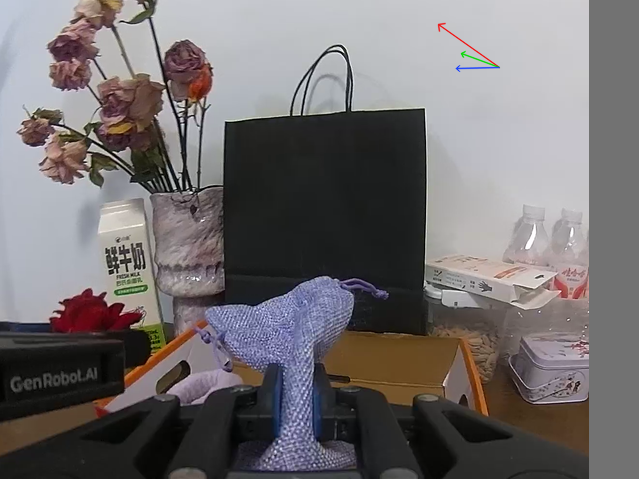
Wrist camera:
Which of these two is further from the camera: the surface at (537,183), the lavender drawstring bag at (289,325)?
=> surface at (537,183)
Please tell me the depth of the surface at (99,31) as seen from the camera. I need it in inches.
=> 24.1
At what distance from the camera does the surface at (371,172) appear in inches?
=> 15.2
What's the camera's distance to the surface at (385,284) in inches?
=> 15.7
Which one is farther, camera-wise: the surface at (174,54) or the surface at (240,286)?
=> surface at (240,286)
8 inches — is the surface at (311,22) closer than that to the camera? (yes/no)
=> No.
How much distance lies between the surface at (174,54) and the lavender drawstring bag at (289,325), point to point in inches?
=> 14.0
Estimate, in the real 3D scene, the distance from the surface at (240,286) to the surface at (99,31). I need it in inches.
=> 25.9
